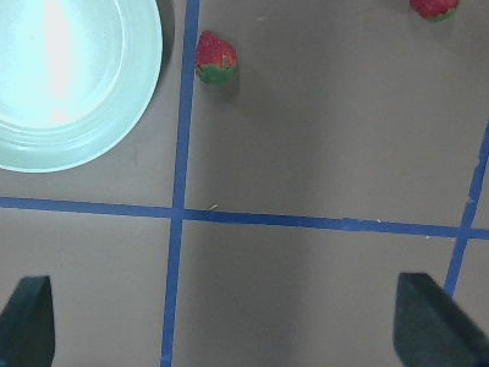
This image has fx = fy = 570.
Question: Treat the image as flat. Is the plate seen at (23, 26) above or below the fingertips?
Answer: Above.

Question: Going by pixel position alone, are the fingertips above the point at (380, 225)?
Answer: No.

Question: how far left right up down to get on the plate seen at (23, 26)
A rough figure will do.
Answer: 13 cm to the left, then 7 cm up.

